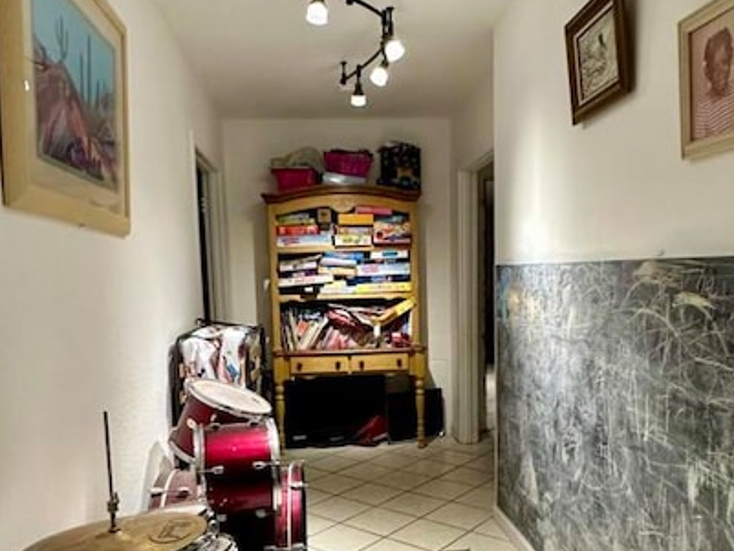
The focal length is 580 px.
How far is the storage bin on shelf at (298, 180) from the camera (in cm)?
443.8
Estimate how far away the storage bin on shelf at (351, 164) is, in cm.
442.6
